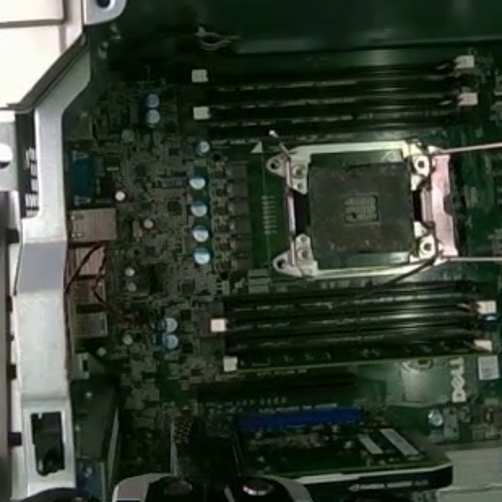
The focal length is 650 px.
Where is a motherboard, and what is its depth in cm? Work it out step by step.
Position in the image: (335, 286)
Endpoints: (338, 491), (349, 53)
Span in the image = √((349 − 338)² + (491 − 53)²) = 438 px
True span ≈ 22.9 cm
Distance = focal length × true span / span in the image = 650 × 22.9 / 438 = 34.0 cm
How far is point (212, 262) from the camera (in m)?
0.362
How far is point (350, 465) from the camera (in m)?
0.296
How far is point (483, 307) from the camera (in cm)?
34.8
